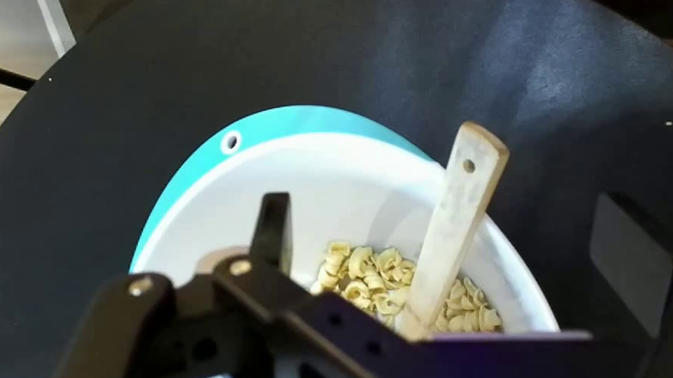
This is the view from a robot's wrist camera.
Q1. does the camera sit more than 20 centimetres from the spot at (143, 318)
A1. No

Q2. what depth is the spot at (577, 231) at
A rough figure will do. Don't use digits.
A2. Forty-one centimetres

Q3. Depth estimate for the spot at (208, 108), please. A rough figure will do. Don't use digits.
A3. Fifty-nine centimetres

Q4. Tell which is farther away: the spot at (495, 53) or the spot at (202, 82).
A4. The spot at (202, 82)

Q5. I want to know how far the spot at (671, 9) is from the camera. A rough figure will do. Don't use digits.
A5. One hundred three centimetres

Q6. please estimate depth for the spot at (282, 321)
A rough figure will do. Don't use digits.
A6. Nine centimetres

